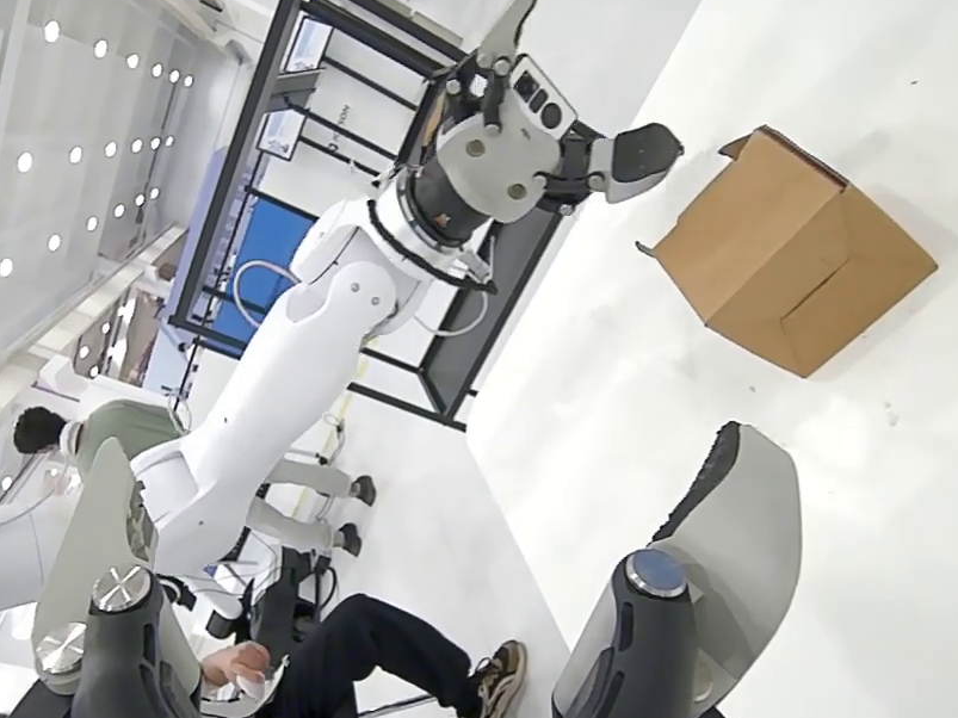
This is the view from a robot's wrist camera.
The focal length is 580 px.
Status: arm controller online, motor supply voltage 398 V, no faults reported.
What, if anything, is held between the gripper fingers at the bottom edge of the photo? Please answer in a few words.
Nothing

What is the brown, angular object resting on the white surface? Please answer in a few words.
A cardboard box

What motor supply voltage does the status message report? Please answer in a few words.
398 V

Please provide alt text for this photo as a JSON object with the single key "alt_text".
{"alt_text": "Wrist camera view of a white robotic arm with a gripper beside a white work surface with a brown cardboard box on it, with people in the background."}

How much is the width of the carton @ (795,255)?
Approx. 12 cm

